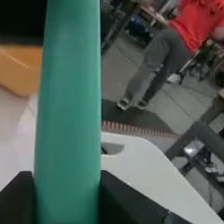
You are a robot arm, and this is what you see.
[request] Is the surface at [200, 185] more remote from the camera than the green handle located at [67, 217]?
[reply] Yes
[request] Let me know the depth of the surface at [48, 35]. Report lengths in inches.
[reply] About 4.1 in
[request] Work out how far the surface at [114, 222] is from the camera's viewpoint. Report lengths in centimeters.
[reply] About 8.3 cm
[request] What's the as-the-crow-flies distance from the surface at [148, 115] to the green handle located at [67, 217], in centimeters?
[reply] About 377.0 cm
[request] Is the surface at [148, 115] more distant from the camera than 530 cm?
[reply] No
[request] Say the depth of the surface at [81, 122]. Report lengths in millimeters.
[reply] About 96 mm
